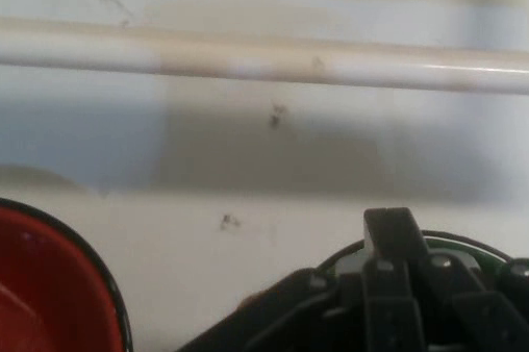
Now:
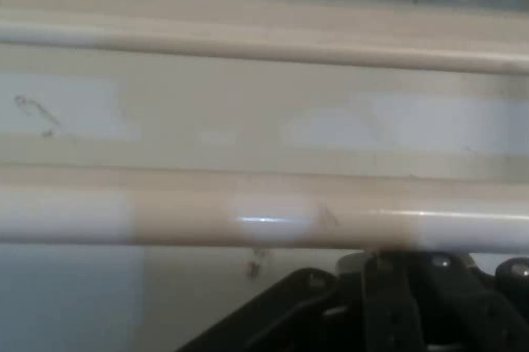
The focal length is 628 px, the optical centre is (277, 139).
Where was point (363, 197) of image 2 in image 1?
[342, 51]
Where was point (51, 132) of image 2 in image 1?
[127, 22]
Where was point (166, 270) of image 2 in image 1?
[212, 119]
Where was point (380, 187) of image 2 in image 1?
[353, 47]
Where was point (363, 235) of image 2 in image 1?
[340, 74]
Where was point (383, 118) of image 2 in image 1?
[375, 17]
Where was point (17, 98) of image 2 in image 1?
out of view
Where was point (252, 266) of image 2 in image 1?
[273, 118]
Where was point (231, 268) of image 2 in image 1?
[258, 119]
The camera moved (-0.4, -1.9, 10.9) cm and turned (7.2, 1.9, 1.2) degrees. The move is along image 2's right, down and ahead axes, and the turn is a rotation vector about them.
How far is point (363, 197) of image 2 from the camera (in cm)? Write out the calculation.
Same point in image 1: (342, 51)
Lens distortion: small
With the camera's turn undone = (342, 51) rotated by (-7.2, -1.9, -1.2) degrees = (319, 130)
Parallax in y = 130 - 197 = -67 px
Pixels from centre = 130 - 139 = -9 px
Depth = (focal length * move down - pixels from centre * move ahead) / parallax = (628 * (-1.9) - (-9) * 10.9) / (-67) = (-1193.2 - (-98.1)) / (-67) = -1095.1 / (-67) = 16.3 cm
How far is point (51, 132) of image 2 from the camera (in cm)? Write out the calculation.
Same point in image 1: (127, 22)
Lens distortion: small
With the camera's turn undone = (127, 22) rotated by (-7.2, -1.9, -1.2) degrees = (106, 105)
Parallax in x = 106 - 51 = 55 px
Pixels from centre = 106 - 277 = -171 px
Depth = (focal length * move right - pixels from centre * move ahead) / parallax = (628 * (-0.4) - (-171) * 10.9) / 55 = (-251.2 - (-1863.9)) / 55 = 1612.7 / 55 = 29.3 cm
